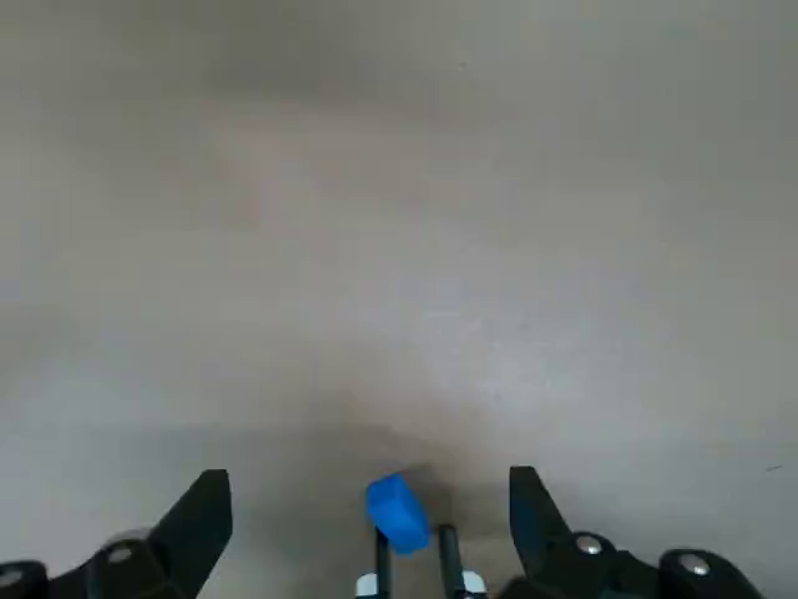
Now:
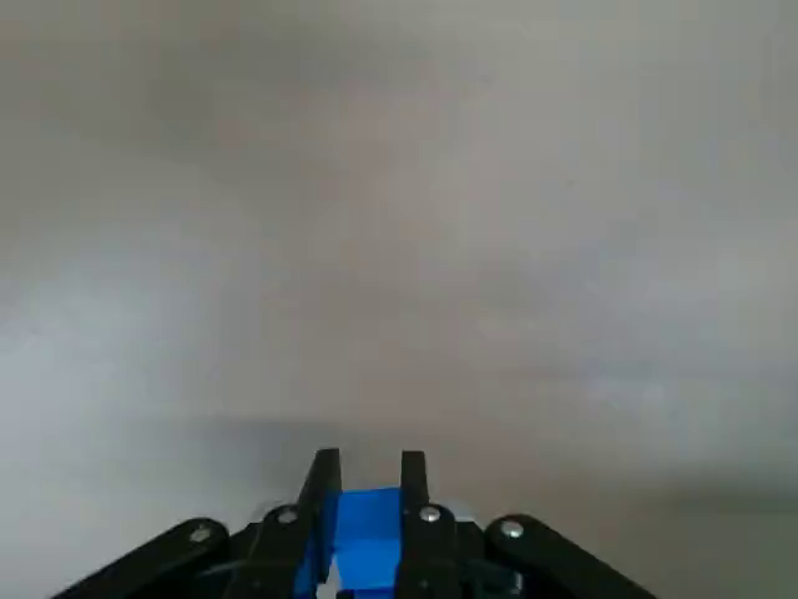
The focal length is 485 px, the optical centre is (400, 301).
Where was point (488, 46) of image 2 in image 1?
[456, 225]
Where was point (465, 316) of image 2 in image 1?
[436, 417]
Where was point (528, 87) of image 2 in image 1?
[486, 254]
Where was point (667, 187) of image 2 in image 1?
[591, 325]
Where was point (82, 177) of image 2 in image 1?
[125, 311]
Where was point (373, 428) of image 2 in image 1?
[359, 502]
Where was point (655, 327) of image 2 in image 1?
[583, 424]
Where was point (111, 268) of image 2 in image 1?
[144, 380]
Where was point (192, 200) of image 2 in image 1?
[217, 329]
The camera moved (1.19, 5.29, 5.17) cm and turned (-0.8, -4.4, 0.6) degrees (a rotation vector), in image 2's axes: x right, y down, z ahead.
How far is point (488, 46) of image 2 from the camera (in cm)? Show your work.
In image 1: (456, 225)
Lens distortion: small
Without the rotation = (456, 225) rotated by (0.8, 4.4, -0.6) degrees = (493, 216)
Disparity in y = 216 - 46 = 170 px
Pixels from centre = 216 - 301 = -85 px
Depth = (focal length * move down - pixels from centre * move ahead) / disparity = (485 * 5.29 - (-85) * 5.17) / 170 = (2565.65 - (-439.45)) / 170 = 3005.1 / 170 = 17.7 cm
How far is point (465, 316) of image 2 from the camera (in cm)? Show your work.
In image 1: (436, 417)
Lens distortion: small
Without the rotation = (436, 417) rotated by (0.8, 4.4, -0.6) degrees = (475, 410)
Disparity in y = 410 - 316 = 94 px
Pixels from centre = 410 - 301 = 109 px
Depth = (focal length * move down - pixels from centre * move ahead) / disparity = (485 * 5.29 - 109 * 5.17) / 94 = (2565.65 - 563.53) / 94 = 2002.12 / 94 = 21.3 cm
